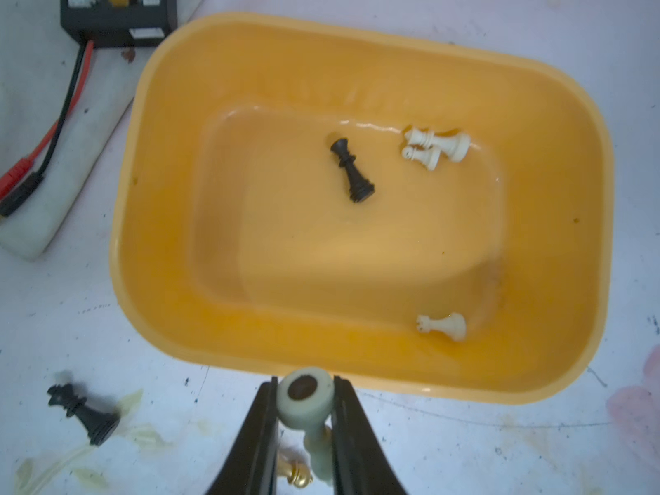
- closest between the storage box at pixel (548, 214) and point (320, 434): Point (320, 434).
- estimated 3D distance, point (321, 260) to point (619, 344): 227 mm.
- point (321, 260) distance to camera: 196 mm.
- sensor-to-point (17, 260) distance: 171 mm.
- point (611, 219) depth: 154 mm.
- far object point (106, 285) vs point (619, 344): Point (619, 344).
- point (622, 337) depth estimate: 227 mm.
